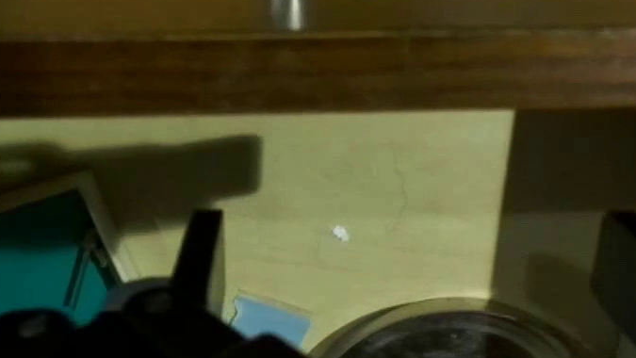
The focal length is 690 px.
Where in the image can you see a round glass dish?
(442, 348)

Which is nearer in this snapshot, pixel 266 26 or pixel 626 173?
pixel 266 26

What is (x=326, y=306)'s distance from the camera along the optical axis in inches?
11.05

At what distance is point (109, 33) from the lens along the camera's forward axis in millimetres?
119

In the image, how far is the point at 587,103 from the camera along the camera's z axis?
132 mm

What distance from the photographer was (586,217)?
0.893ft

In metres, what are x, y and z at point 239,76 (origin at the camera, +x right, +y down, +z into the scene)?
(-0.014, -0.018, 0.123)

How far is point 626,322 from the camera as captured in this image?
151 millimetres

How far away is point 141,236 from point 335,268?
7.6 cm

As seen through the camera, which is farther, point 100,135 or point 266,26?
point 100,135

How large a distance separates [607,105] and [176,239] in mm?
174

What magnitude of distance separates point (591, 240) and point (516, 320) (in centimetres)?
4.3

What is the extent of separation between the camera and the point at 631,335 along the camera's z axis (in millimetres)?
149

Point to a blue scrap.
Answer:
(269, 318)

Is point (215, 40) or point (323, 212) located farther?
point (323, 212)

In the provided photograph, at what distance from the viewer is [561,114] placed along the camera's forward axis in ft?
0.831

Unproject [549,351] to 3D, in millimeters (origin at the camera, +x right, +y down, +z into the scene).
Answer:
(94, 71, 291)

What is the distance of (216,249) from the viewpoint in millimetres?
139
